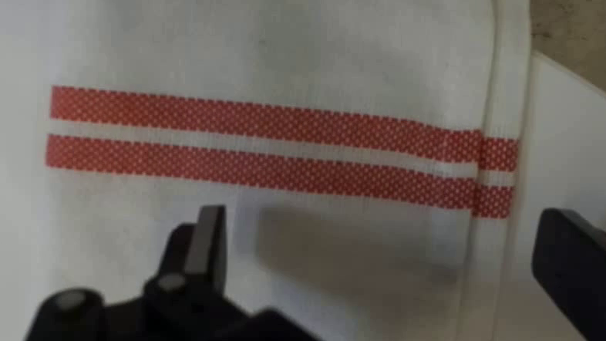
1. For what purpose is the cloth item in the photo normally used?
It is normally used for drying or wiping dishes, hands or surfaces.
2. At what distance from the camera does the towel at (x=279, y=25) appear? Use a full sentence.
The depth at the towel at (x=279, y=25) is 16.9 centimeters.
3. How far is it from the spot at pixel (x=163, y=105) over to the spot at pixel (x=123, y=127)? Use a full sentence.
The distance of the spot at pixel (x=163, y=105) from the spot at pixel (x=123, y=127) is about 1.4 centimeters.
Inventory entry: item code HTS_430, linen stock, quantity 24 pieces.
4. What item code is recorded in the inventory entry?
HTS_430
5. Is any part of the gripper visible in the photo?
Yes, it is.
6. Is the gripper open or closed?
The gripper is open.
7. distance from the spot at pixel (x=196, y=333) to the towel at (x=279, y=25)? Use a full sentence.
The 3D distance between the spot at pixel (x=196, y=333) and the towel at (x=279, y=25) comes to 10.1 centimeters.
